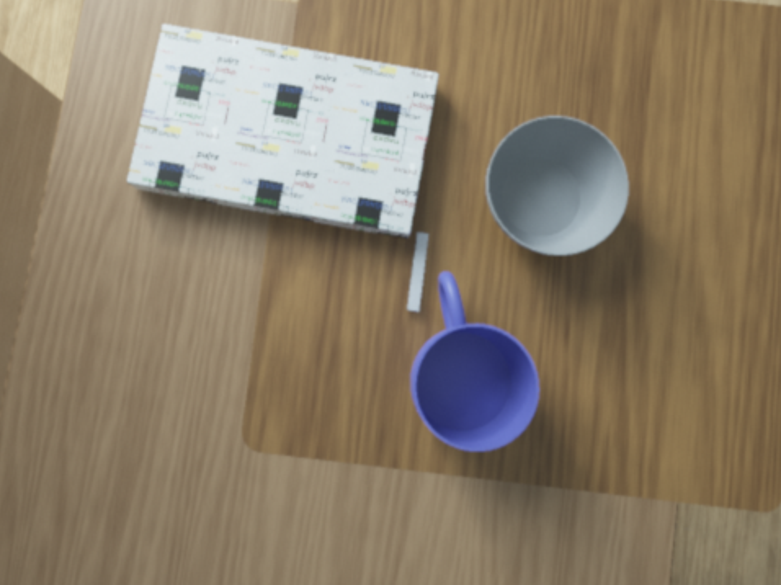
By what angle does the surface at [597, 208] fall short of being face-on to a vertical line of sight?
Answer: approx. 62°
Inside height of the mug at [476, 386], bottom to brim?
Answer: approx. 6 cm
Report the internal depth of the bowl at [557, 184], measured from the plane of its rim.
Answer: approx. 5 cm
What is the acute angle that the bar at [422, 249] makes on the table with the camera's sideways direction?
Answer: approx. 82°
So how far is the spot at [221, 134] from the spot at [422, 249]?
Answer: approx. 18 cm
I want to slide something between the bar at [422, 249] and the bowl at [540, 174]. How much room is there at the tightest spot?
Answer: approx. 5 cm
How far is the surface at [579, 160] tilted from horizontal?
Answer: approx. 59°
